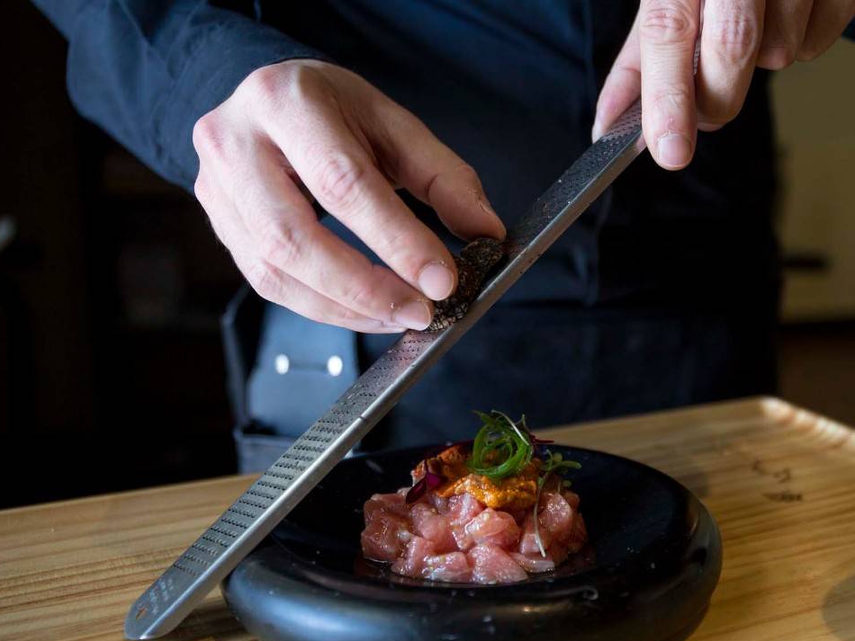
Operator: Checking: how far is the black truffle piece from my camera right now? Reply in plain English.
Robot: Around 64.2 cm.
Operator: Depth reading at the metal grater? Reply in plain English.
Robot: The camera is 63.1 cm from the metal grater.
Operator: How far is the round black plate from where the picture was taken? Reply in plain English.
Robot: Estimated at 56.6 cm.
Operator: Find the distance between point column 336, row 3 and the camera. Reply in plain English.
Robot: Close to 87.1 cm.
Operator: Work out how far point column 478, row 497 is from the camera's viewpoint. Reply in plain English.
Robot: Its depth is about 66.3 cm.
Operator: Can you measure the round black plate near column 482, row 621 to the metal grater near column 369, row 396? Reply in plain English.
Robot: My estimate is 11.1 cm.
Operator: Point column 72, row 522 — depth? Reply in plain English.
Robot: Close to 73.2 cm.
